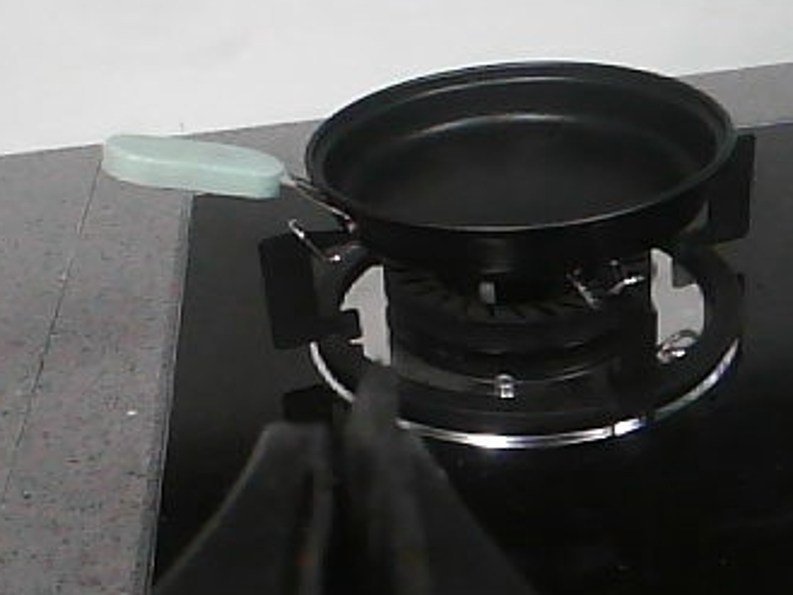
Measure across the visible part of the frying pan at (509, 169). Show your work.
Actual size ≈ 20.4 cm
Opposite edges: (151, 185), (727, 163)
Size in pixels = √((727 - 151)² + (185 - 163)²) = 576 px
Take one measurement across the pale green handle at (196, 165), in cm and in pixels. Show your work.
Actual size ≈ 6.5 cm
Opposite edges: (102, 155), (284, 176)
Size in pixels = √((284 - 102)² + (176 - 155)²) = 183 px
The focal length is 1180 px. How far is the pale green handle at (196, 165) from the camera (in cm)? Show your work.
Distance = focal length × actual size / size in pixels = 1180 × 6.5 / 183 = 41.9 cm
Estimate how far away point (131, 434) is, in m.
0.47
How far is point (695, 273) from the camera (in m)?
0.51
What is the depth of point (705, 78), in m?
0.75
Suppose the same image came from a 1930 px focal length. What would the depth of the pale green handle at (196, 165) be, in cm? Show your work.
Distance = focal length × actual size / size in pixels = 1930 × 6.5 / 183 = 68.6 cm
